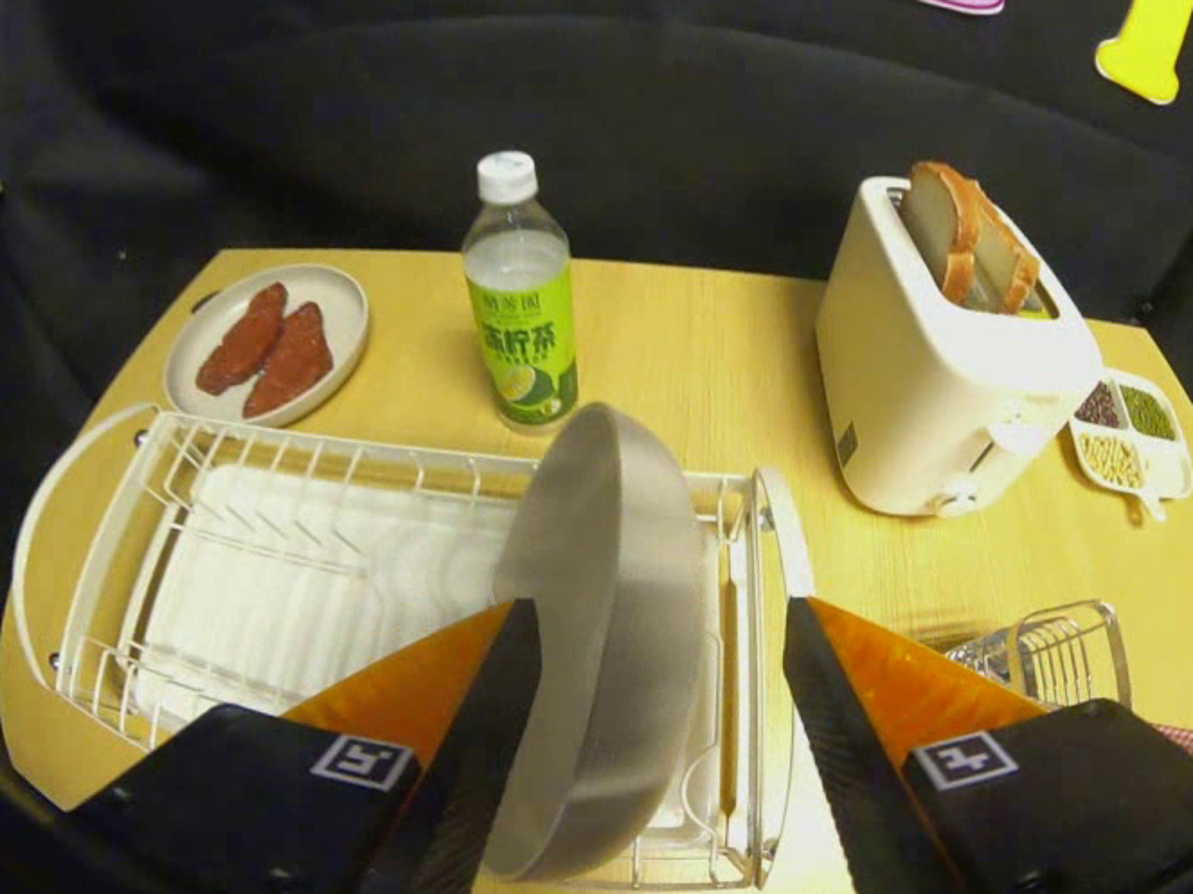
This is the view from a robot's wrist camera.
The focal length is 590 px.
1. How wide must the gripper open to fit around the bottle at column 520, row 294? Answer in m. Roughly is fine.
Approx. 0.05 m.
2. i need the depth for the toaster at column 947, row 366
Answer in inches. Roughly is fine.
Approx. 10 in.
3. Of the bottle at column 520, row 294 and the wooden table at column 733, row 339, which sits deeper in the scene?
The wooden table.
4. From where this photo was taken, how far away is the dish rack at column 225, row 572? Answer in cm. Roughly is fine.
Approx. 27 cm.
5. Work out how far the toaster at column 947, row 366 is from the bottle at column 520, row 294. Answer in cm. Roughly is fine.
Approx. 21 cm.
